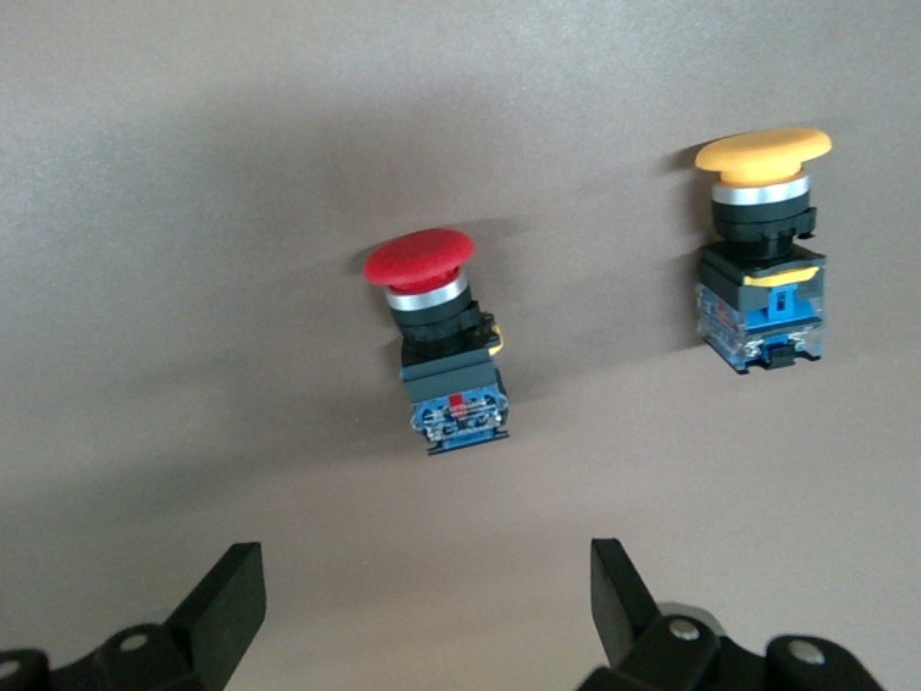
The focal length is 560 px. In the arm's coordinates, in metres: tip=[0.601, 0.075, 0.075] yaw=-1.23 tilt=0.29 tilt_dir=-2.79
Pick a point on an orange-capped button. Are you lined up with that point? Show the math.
Orange-capped button: pixel (760, 244)
Going straight down, the gripper lands at: (433, 448)
Gap right in the image ~ 0.111 m
Gap up in the image ~ 0.077 m
Image right, in the arm's axes = (cos(yaw), sin(yaw)) = (cos(-1.23), sin(-1.23)) = (0.334, -0.942)
Image up, in the arm's axes = (-sin(yaw), cos(yaw)) = (0.942, 0.334)
Move = gap right * image right + gap up * image up = 0.111 * (0.334, -0.942) + 0.077 * (0.942, 0.334) = (0.110, -0.079) m
Goal = tip + move = (0.601, 0.075) + (0.110, -0.079) = (0.711, -0.004) m
Distance to move = sqrt(0.110**2 + (-0.079)**2) = 0.135 m
Lined up (within 0.02 m)? 0.135 >= 0.02, so no
